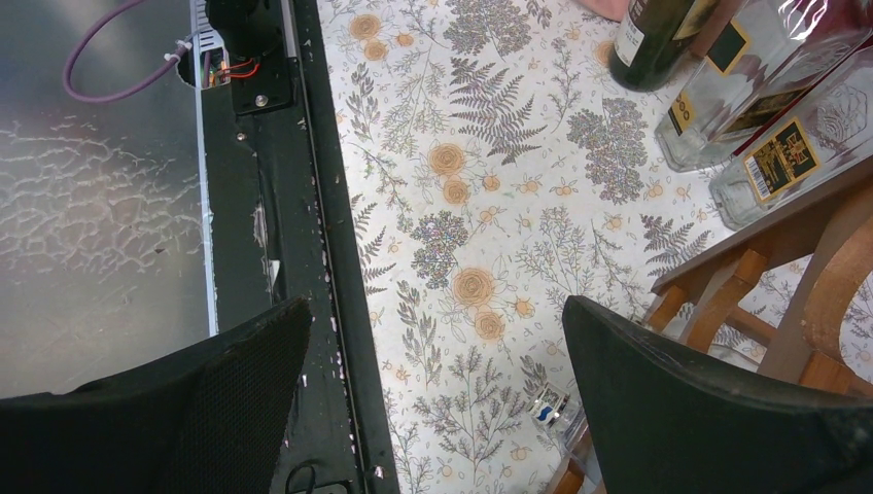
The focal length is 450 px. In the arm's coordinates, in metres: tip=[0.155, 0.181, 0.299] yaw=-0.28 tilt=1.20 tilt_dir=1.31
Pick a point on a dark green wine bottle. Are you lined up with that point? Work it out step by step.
Dark green wine bottle: pixel (662, 23)
Spot straight below the gripper: (458, 368)
Gap right in the picture ≈ 0.198 m
Gap up in the picture ≈ 0.303 m
Picture right, in the arm's axes = (cos(yaw), sin(yaw)) = (cos(-0.28), sin(-0.28)) = (0.961, -0.276)
Picture up, in the arm's axes = (-sin(yaw), cos(yaw)) = (0.276, 0.961)
Move = gap right · picture right + gap up · picture up = 0.198 · (0.961, -0.276) + 0.303 · (0.276, 0.961) = (0.274, 0.237) m
Target = tip + move = (0.155, 0.181) + (0.274, 0.237) = (0.429, 0.418) m
Length of the move = √(0.274² + 0.237²) = 0.362 m
Lined up (within 0.02 m)? 0.362 ≥ 0.02, so no
